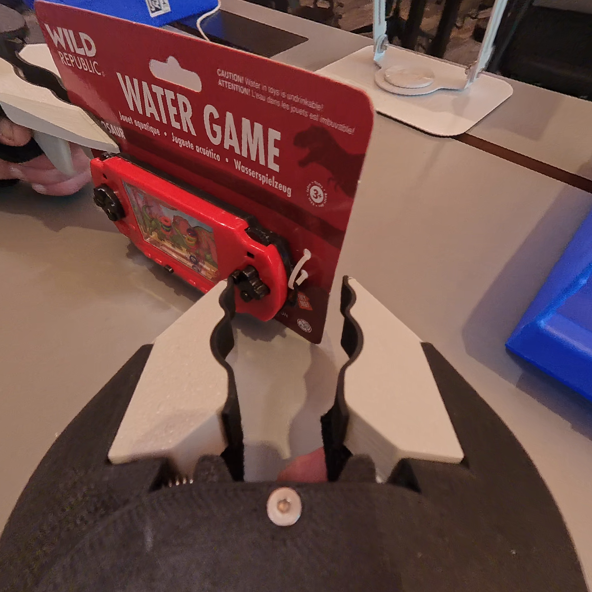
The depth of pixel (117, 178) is 0.169 m.
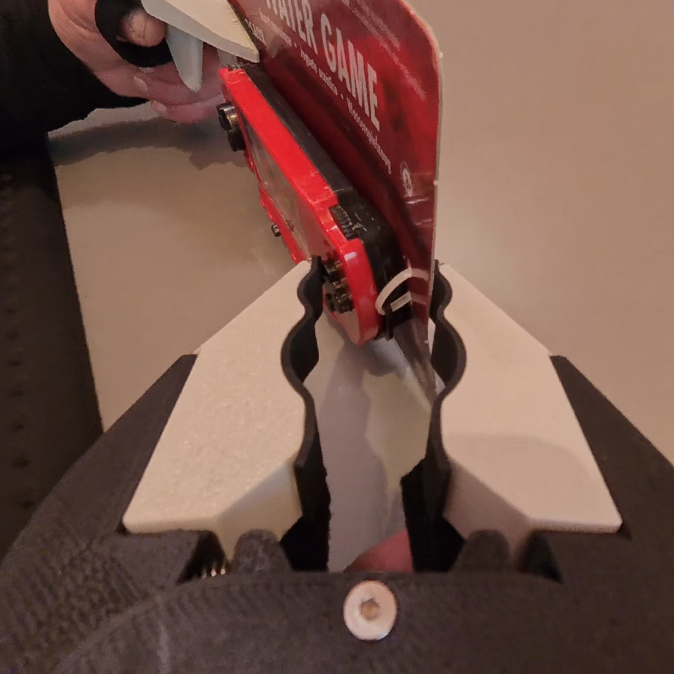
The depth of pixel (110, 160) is 0.379 m.
